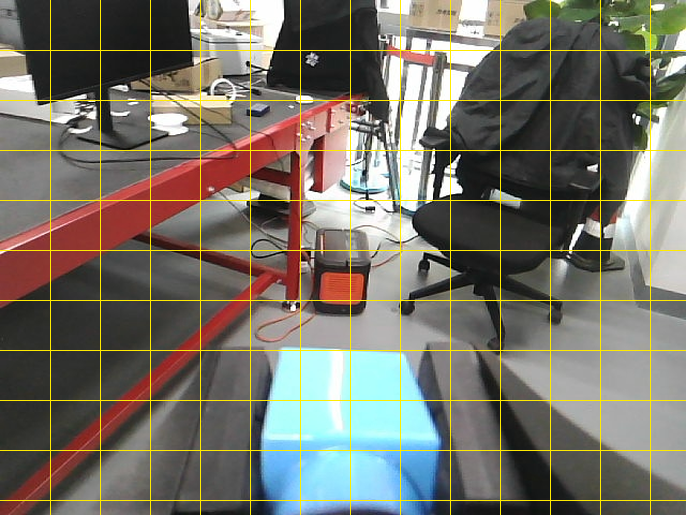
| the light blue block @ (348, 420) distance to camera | 0.09 m. |
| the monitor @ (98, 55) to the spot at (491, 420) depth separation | 1.23 m. |
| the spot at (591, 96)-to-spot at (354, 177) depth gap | 1.44 m. |
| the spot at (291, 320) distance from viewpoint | 2.05 m. |
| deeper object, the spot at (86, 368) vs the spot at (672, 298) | The spot at (672, 298). |
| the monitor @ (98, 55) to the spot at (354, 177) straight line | 2.15 m. |
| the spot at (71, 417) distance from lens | 1.55 m. |
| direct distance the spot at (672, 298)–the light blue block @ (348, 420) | 2.57 m. |
